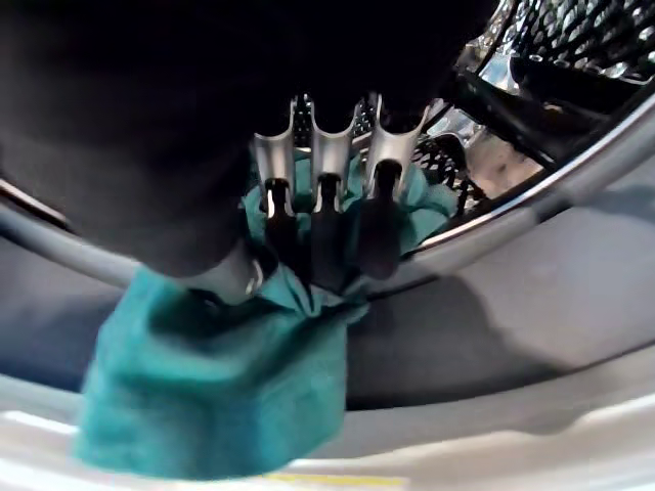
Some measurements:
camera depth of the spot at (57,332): 14.6 centimeters.
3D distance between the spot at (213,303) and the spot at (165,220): 4.6 centimeters.
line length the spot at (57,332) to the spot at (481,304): 19.0 centimeters.
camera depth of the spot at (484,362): 13.2 centimeters.
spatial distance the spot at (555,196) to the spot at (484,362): 7.2 centimeters.
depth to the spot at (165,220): 6.9 centimeters.
